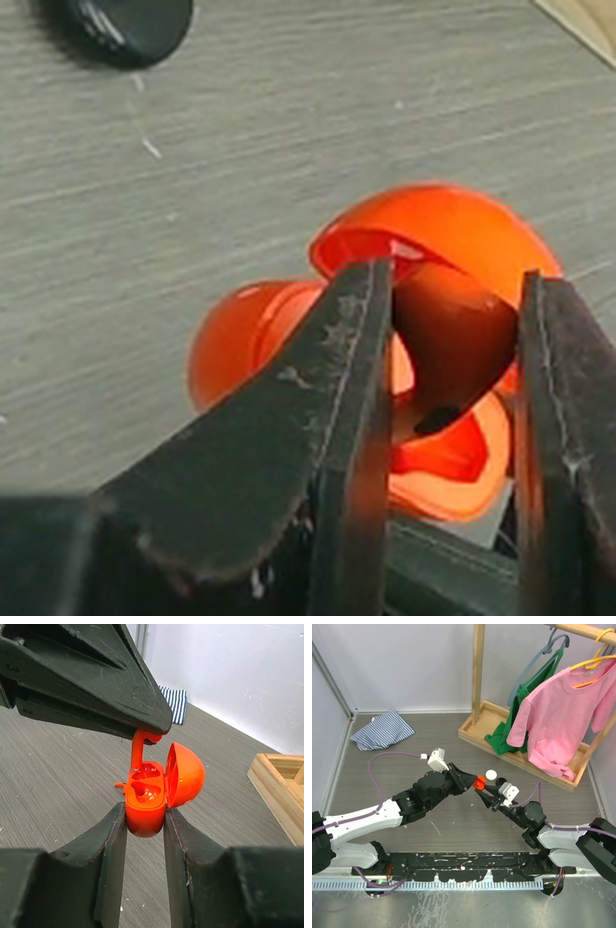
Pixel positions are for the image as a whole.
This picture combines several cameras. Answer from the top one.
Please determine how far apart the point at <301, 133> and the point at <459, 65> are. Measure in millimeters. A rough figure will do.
99
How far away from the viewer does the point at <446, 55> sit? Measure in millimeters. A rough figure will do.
492
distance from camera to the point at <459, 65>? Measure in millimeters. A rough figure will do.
498
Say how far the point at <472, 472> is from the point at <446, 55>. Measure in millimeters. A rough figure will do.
337
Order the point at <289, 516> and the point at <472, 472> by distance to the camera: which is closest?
point at <289, 516>
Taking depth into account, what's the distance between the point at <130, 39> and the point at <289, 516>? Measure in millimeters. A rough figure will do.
300
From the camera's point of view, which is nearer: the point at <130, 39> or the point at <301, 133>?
point at <130, 39>
